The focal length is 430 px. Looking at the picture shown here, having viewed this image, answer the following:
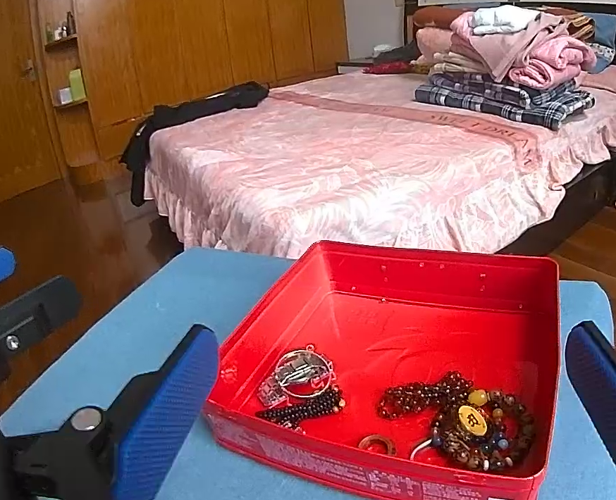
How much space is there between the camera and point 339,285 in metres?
0.483

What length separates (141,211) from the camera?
247.2 cm

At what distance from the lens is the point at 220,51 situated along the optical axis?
10.228 ft

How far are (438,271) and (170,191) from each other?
1.306m

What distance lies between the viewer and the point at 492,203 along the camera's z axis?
1024 mm

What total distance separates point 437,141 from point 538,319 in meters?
0.834

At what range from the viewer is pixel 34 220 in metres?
2.580

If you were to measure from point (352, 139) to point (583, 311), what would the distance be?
914 millimetres

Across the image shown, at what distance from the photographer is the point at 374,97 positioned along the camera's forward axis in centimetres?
171.0

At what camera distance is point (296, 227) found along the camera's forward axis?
2.615 ft

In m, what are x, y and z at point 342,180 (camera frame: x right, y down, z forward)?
(0.074, -0.149, 0.926)

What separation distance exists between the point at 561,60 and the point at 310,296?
3.761 feet

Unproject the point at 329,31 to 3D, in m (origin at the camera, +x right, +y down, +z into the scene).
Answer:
(0.134, -1.935, 3.517)

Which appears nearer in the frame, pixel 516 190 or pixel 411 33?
pixel 516 190

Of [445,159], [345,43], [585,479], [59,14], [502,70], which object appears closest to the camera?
[585,479]

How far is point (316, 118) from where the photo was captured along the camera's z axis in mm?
1495

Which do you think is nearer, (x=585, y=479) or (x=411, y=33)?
(x=585, y=479)

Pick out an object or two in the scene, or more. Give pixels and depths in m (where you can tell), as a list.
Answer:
- small ring (378,444)
- dark bead bracelet (304,410)
- yellow pendant (471,420): 0.288 m
- red tin box (378,483): 0.247 m
- silver watch (294,375): 0.366 m
